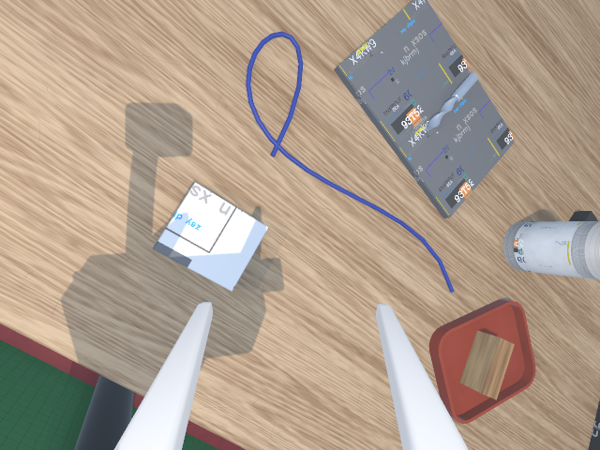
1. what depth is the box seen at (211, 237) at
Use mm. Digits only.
326
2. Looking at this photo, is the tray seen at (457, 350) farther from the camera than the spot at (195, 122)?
yes
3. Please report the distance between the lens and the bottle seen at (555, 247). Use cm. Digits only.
42.1
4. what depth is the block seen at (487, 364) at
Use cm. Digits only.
43.3
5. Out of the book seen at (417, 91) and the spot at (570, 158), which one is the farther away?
spot at (570, 158)
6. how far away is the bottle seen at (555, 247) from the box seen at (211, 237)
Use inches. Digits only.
14.5
